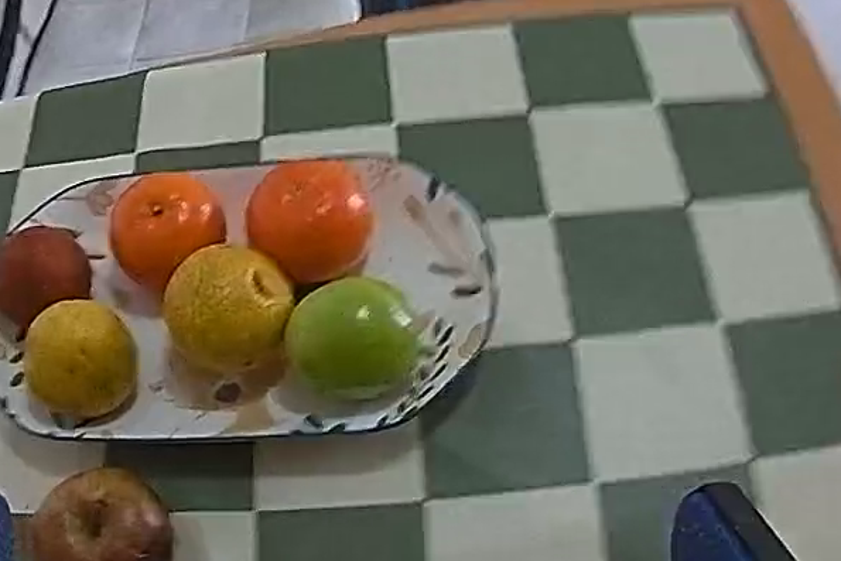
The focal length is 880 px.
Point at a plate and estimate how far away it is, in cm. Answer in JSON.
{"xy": [434, 253], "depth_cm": 45.4}
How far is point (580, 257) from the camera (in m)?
0.456
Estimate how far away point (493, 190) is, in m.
0.486
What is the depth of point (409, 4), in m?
1.467
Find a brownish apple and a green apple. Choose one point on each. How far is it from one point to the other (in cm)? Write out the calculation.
Brownish apple: pixel (98, 527), depth ≈ 35.5 cm
Green apple: pixel (348, 337), depth ≈ 38.8 cm
Offset across the image ≈ 13.6 cm
Depth offset = 38.8 - 35.5 = 3.3 cm
Straight-line distance = sqrt(offset across the image^2 + depth offset^2) = sqrt(13.6^2 + 3.3^2) = 14.0 cm
